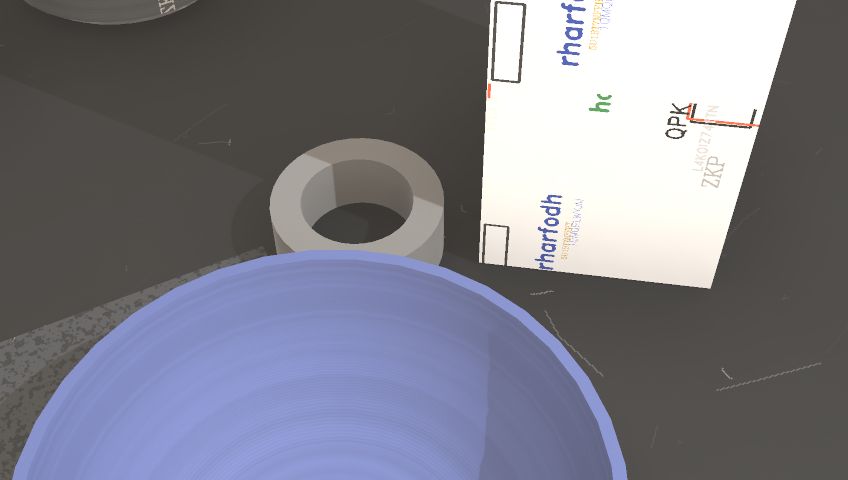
I need the actual distance from the point at (x=531, y=429) to the point at (x=457, y=449), not the on-screen one. Give it in centimeters.
2.3 cm.
What is the range offset of the point at (x=767, y=117) behind the point at (x=531, y=429) in centimeters?
10.2 cm.
What depth does the camera see the point at (x=428, y=290) at in centimeters?
28.2 cm.
So is the point at (x=114, y=179) further from the camera than 30 cm, would you say? True or false?
True.
How far from the point at (x=114, y=179) is the point at (x=847, y=295) in centimeters?
22.1 cm.
What's the range from the camera to the point at (x=847, y=295) in centimeters?
33.1 cm.
So how far away from us is the point at (x=457, y=449) in this picture in centimeters?
28.9 cm.
